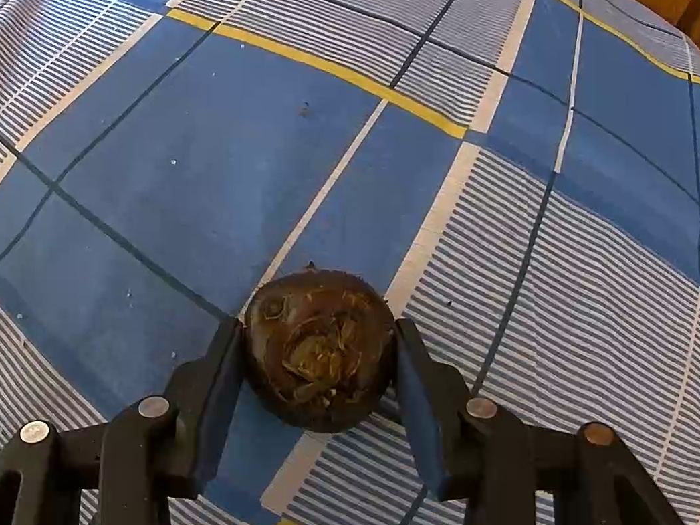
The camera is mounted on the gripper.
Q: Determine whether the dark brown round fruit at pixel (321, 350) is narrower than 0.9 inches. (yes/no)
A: no
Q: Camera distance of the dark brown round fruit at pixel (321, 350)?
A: 4.0 inches
